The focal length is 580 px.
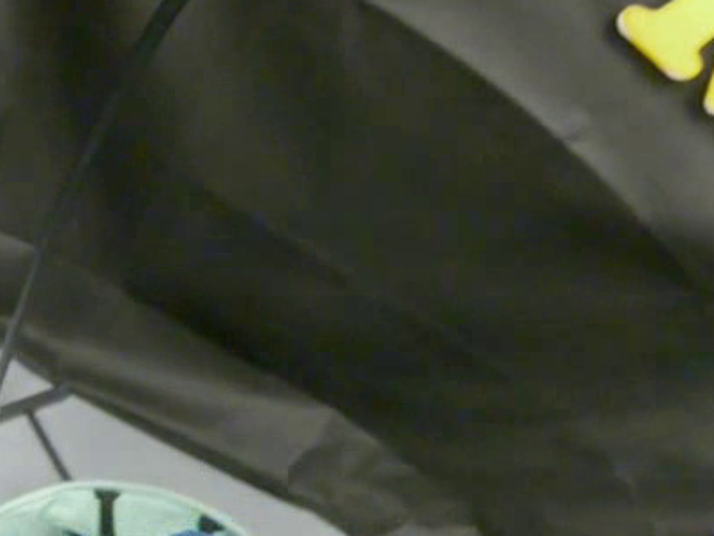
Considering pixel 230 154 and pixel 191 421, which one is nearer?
pixel 230 154

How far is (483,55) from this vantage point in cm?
52.5

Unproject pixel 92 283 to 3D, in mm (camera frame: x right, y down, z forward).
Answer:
(-396, 16, 788)

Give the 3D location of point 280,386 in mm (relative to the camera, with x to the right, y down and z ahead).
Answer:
(-117, 206, 846)

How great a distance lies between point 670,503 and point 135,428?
888 millimetres

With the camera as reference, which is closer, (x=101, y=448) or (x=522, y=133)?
(x=522, y=133)

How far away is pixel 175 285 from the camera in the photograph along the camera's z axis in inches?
30.27

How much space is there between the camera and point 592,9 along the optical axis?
47.2 cm

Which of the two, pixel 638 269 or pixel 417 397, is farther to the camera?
pixel 417 397

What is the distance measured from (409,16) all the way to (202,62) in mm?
230

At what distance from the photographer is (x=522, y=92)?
1.766 ft

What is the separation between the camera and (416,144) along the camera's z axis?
1.950 feet

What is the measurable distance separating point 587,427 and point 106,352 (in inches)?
28.92

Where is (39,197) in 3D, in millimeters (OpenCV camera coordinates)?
(-440, -134, 711)

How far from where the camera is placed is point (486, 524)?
867 mm

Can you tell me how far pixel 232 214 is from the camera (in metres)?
0.69

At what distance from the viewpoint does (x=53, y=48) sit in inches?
22.59

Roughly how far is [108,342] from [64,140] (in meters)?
0.36

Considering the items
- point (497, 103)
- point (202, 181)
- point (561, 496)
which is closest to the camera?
point (497, 103)

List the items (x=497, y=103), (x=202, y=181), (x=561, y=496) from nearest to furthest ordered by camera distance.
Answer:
(x=497, y=103) → (x=202, y=181) → (x=561, y=496)

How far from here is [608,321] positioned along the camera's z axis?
25.63 inches

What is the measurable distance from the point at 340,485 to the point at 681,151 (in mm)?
743

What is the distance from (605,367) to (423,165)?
372 mm
